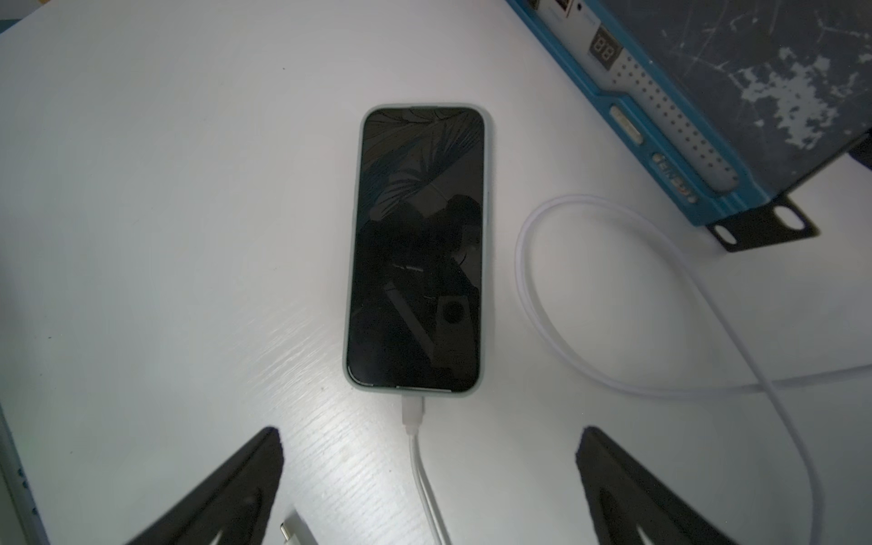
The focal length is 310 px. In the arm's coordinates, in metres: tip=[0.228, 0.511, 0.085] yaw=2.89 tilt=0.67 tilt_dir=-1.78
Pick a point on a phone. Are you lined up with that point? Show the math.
Phone: at (414, 245)
Spot straight below the gripper: (435, 401)
Gap right in the picture ≈ -0.011 m
Gap up in the picture ≈ 0.076 m
Picture right, in the arm's axes = (cos(yaw), sin(yaw)) = (cos(2.89), sin(2.89)) = (-0.969, 0.249)
Picture up, in the arm's axes = (-sin(yaw), cos(yaw)) = (-0.249, -0.969)
Move = gap right * picture right + gap up * picture up = -0.011 * (-0.969, 0.249) + 0.076 * (-0.249, -0.969) = (-0.008, -0.076) m
Goal = tip + move = (0.228, 0.511) + (-0.008, -0.076) = (0.220, 0.435) m
Length of the move = sqrt((-0.008)^2 + (-0.076)^2) = 0.076 m
Lined up (within 0.02 m)? 0.076 >= 0.02, so no
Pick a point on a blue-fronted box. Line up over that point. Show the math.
Blue-fronted box: at (660, 118)
Spot straight below the gripper: (435, 401)
Gap right in the picture ≈ 0.111 m
Gap up in the picture ≈ 0.128 m
Picture right, in the arm's axes = (cos(yaw), sin(yaw)) = (cos(2.89), sin(2.89)) = (-0.969, 0.249)
Picture up, in the arm's axes = (-sin(yaw), cos(yaw)) = (-0.249, -0.969)
Move = gap right * picture right + gap up * picture up = 0.111 * (-0.969, 0.249) + 0.128 * (-0.249, -0.969) = (-0.139, -0.096) m
Goal = tip + move = (0.228, 0.511) + (-0.139, -0.096) = (0.089, 0.415) m
Length of the move = sqrt((-0.139)^2 + (-0.096)^2) = 0.169 m
Already lined up (within 0.02 m)? 0.169 >= 0.02, so no
